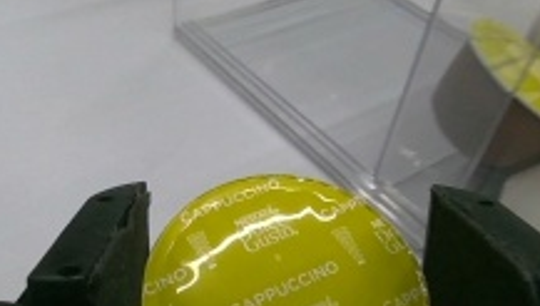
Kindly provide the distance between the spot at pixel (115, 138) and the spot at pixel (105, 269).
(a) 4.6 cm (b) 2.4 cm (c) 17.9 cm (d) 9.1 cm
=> c
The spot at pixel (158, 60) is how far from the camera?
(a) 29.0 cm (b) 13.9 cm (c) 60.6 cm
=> a
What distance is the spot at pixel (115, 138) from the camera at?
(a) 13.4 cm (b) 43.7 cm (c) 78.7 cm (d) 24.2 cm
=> d
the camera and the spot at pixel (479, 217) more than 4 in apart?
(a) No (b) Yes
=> a
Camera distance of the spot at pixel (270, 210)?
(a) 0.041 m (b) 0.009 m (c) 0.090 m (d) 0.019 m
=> c
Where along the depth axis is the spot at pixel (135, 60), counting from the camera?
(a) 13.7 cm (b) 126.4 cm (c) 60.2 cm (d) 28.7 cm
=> d
